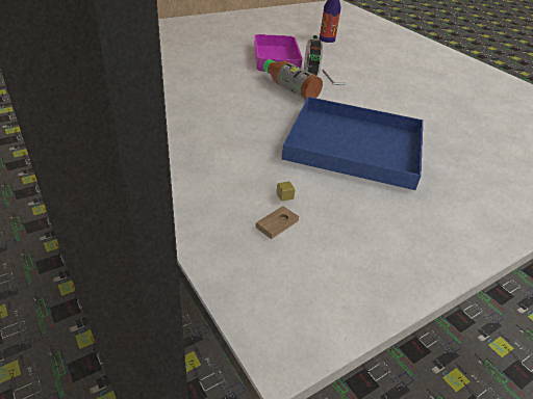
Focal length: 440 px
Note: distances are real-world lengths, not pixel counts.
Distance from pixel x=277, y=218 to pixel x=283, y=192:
5.5 cm
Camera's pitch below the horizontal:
39 deg
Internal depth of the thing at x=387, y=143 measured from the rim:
2.8 cm
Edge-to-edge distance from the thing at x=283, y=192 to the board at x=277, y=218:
2.1 cm
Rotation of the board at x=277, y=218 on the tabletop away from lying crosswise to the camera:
46 deg
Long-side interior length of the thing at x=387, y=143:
23.5 cm
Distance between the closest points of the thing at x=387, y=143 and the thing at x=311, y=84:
2.7 cm
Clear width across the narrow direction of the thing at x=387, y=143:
20.1 cm
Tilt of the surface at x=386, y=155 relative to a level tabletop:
0 deg
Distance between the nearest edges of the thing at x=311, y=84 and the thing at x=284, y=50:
1.9 cm
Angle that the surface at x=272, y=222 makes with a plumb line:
90 deg
